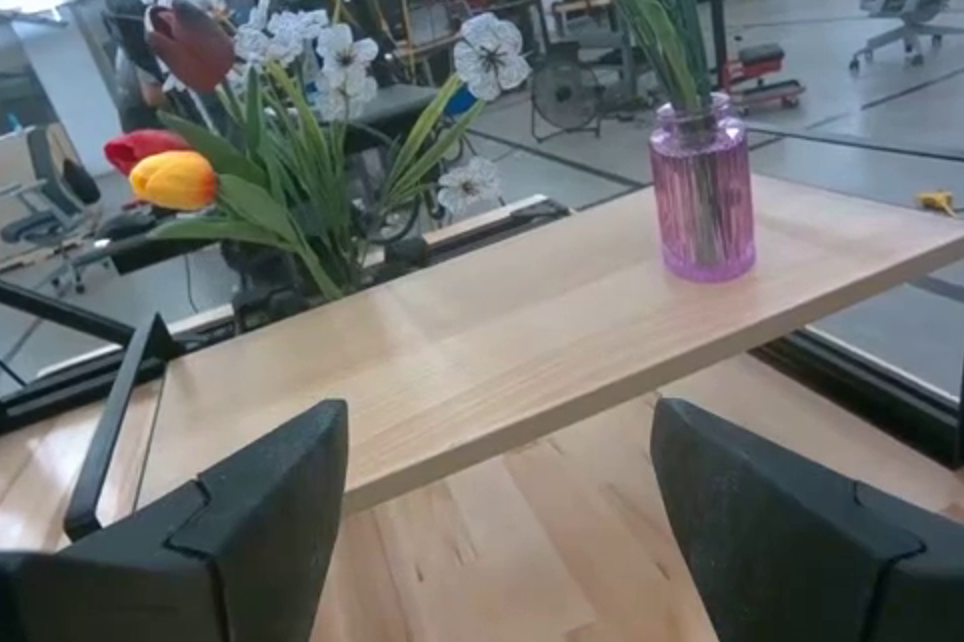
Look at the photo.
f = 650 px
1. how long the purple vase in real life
8 cm
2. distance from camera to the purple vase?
30 cm
